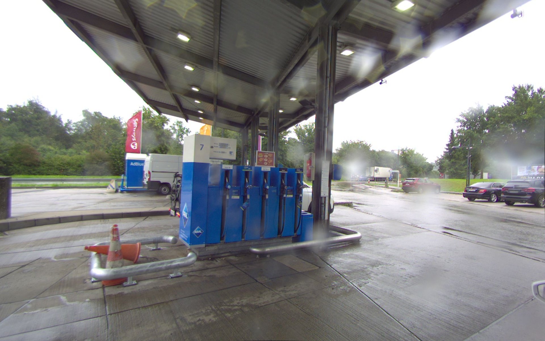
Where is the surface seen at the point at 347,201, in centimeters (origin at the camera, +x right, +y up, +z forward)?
(361, -139, 1384)

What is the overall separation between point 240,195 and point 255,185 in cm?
35

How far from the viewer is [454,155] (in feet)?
151

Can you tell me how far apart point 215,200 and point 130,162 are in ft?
53.4

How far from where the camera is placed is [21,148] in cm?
3400

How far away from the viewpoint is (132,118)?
2618 centimetres

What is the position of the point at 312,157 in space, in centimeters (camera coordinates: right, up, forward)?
(85, 32, 632)

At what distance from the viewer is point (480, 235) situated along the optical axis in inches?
277

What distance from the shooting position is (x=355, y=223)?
8.02 m

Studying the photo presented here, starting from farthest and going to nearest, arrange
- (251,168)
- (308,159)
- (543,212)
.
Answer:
(543,212) > (308,159) > (251,168)

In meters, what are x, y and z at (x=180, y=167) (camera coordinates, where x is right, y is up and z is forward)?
(-1.64, 0.08, 4.86)

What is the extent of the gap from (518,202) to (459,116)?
4297 centimetres

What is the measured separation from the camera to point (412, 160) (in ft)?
257

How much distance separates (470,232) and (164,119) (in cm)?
4481

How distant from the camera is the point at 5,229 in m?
6.70

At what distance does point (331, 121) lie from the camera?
6563 mm

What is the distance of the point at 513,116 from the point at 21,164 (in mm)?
67127

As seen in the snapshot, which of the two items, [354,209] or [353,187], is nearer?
[354,209]

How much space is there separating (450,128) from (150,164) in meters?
47.6

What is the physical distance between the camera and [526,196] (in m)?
16.4

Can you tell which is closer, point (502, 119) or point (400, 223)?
point (400, 223)

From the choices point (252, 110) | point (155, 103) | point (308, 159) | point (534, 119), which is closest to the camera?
point (308, 159)

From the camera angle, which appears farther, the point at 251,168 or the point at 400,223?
the point at 400,223
